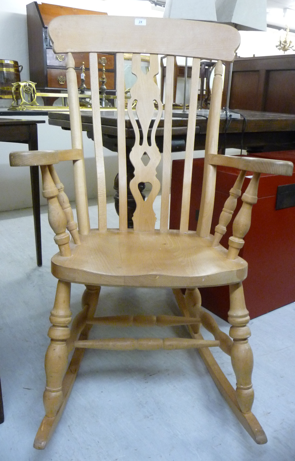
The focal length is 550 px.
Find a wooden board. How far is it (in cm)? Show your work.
Pixel: (143, 37)
Edges: (48, 31), (239, 41)
Apparent size = sqrt((239 - 48)**2 + (41 - 31)**2) = 191 px
True size ~ 57.3 cm
Depth = focal length * true size / apparent size = 550 * 57.3 / 191 = 165.0 cm
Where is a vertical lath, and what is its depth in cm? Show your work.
Pixel: (77, 145)
Edges: (69, 53), (84, 234)
Apparent size = sqrt((84 - 69)**2 + (234 - 53)**2) = 182 px
True size ~ 54.1 cm
Depth = focal length * true size / apparent size = 550 * 54.1 / 182 = 163.5 cm
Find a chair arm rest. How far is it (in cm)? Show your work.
Pixel: (43, 157)
Edges: (9, 160), (82, 153)
Apparent size = sqrt((82 - 9)**2 + (160 - 153)**2) = 73 px
True size ~ 17.9 cm
Depth = focal length * true size / apparent size = 550 * 17.9 / 73 = 134.9 cm
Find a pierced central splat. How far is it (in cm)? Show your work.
Pixel: (141, 145)
Edges: (139, 55), (144, 229)
Apparent size = sqrt((144 - 139)**2 + (229 - 55)**2) = 174 px
True size ~ 54.6 cm
Depth = focal length * true size / apparent size = 550 * 54.6 / 174 = 172.6 cm
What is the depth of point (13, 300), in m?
2.102
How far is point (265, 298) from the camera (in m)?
2.027
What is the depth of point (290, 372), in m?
1.712
